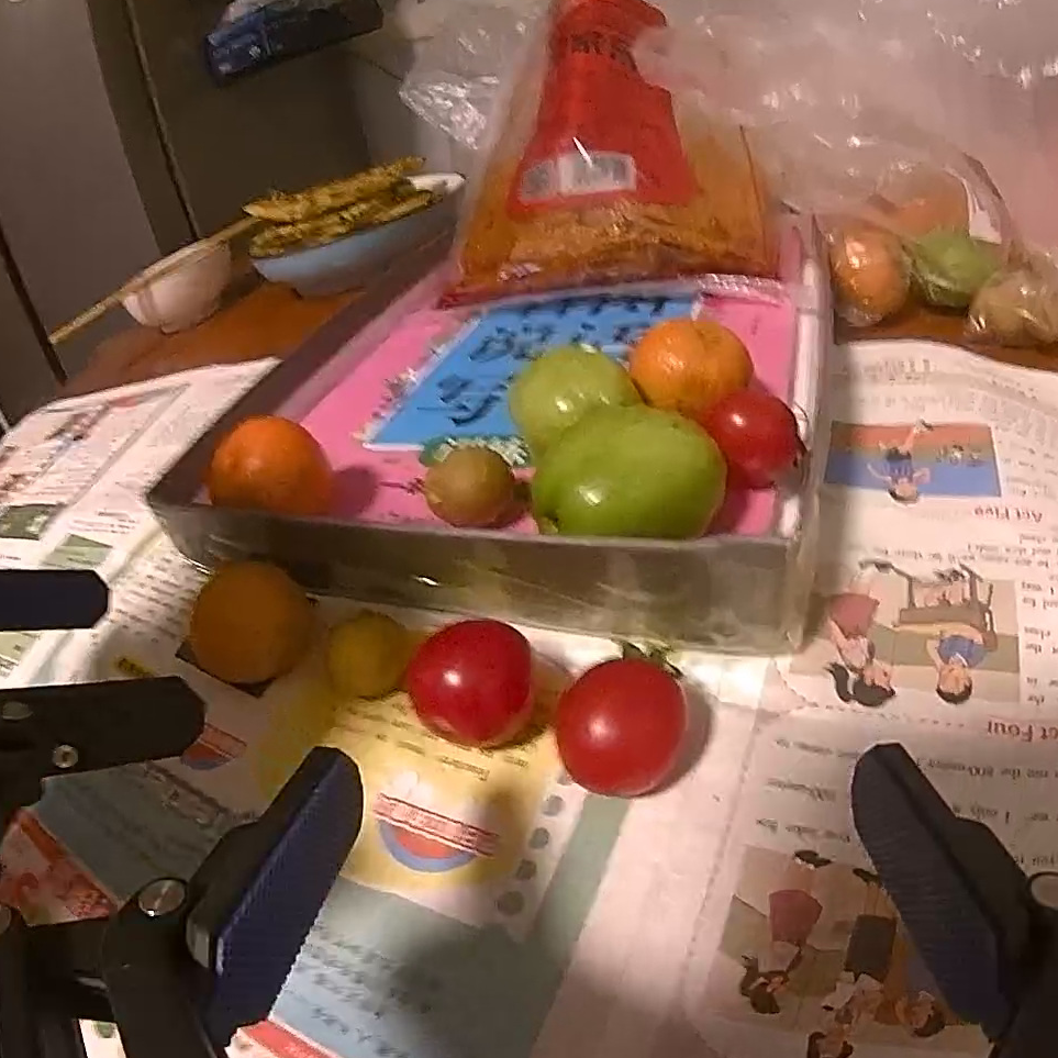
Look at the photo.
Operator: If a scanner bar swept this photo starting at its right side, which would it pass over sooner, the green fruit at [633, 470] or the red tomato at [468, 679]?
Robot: the green fruit
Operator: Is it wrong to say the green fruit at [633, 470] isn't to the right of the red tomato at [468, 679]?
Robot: yes
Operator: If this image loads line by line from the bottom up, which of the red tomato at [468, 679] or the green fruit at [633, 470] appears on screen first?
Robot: the red tomato
